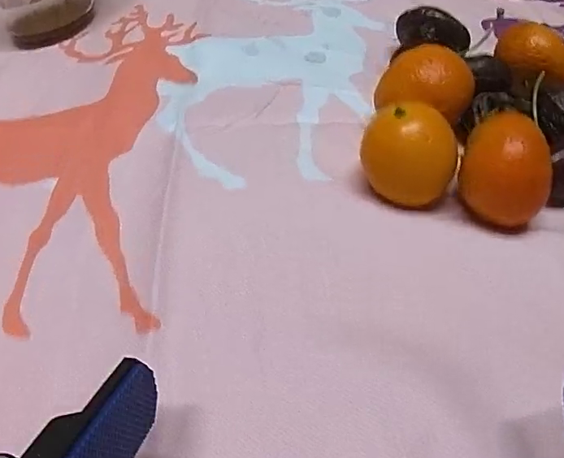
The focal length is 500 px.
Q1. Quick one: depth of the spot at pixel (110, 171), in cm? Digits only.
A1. 20.6

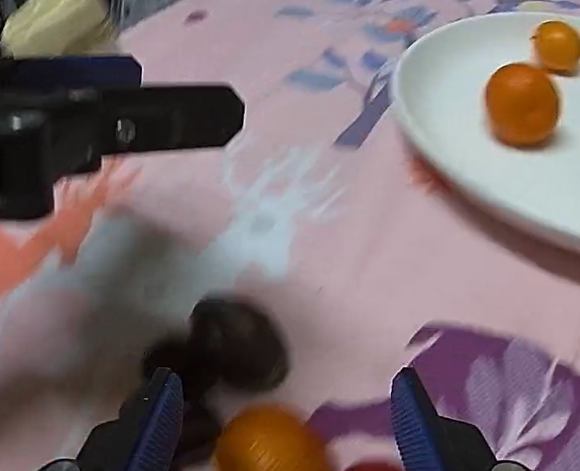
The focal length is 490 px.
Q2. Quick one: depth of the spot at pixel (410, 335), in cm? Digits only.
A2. 20.0

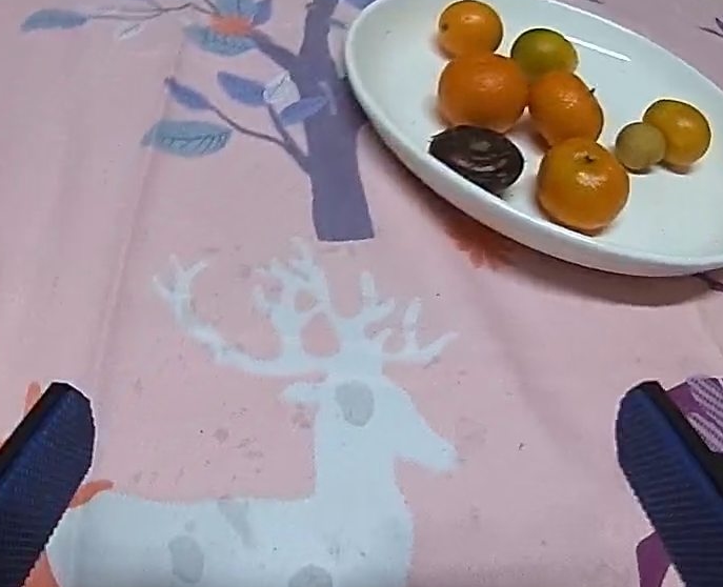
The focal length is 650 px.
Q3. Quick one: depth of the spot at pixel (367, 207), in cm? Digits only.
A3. 27.5

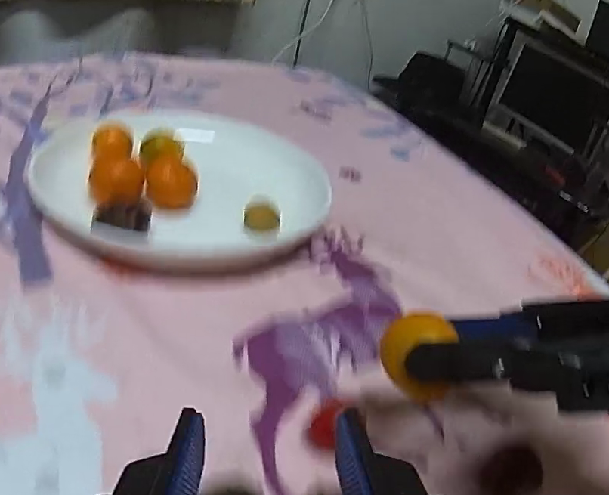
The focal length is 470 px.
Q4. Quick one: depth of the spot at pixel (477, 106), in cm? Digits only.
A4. 161.2

